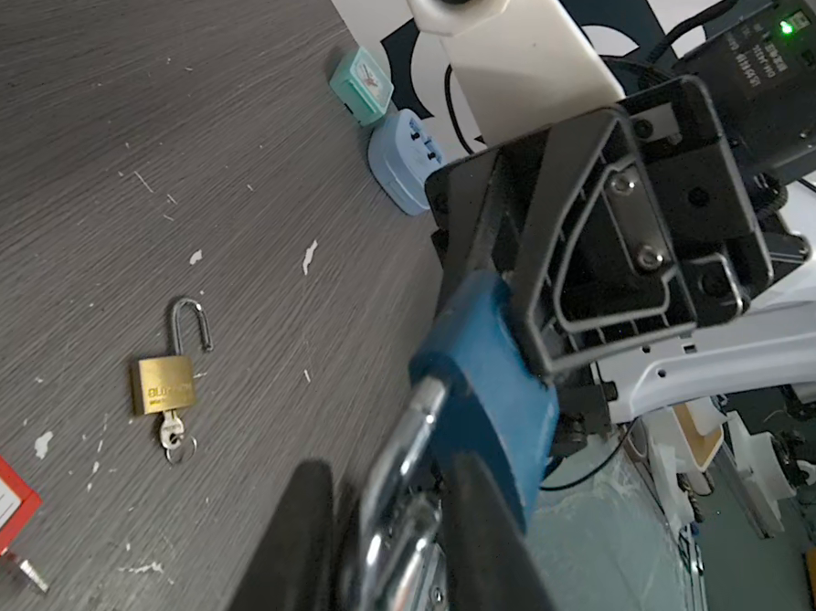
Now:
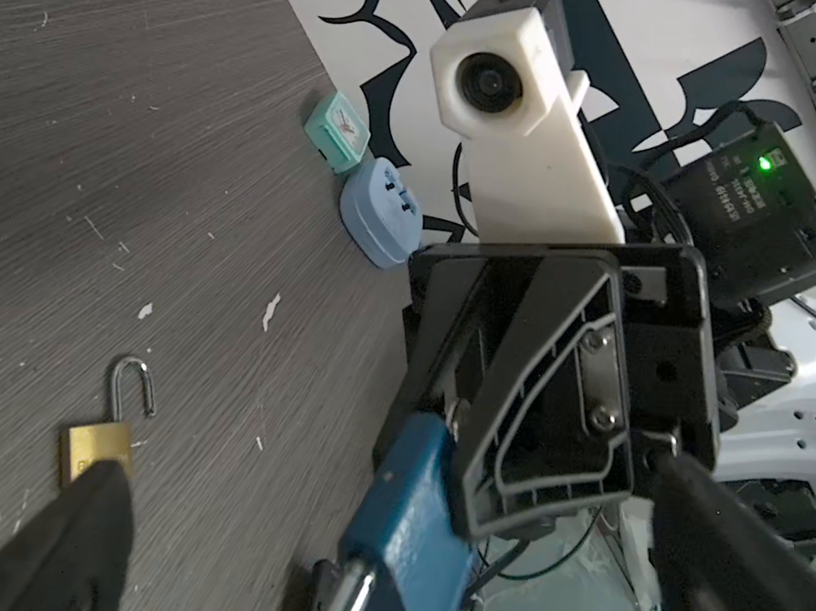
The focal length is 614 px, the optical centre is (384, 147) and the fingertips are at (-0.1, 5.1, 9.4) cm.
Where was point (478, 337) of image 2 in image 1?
[507, 219]
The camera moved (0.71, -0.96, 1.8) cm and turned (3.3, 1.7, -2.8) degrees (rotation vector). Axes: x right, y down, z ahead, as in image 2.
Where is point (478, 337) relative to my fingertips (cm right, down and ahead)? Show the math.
Match in image 1: (507, 219)
Lens distortion: small, but non-square pixels can throw off triangulation
Depth ≈ 17.5 cm
Right of the camera ≈ 2.7 cm
Down from the camera ≈ 5.1 cm
From the fingertips = (right, down, depth) - fingertips = (2.7, 5.1, 17.5) - (-0.1, 5.1, 9.4) = (2.8, 0.0, 8.1) cm
Between the fingers? no
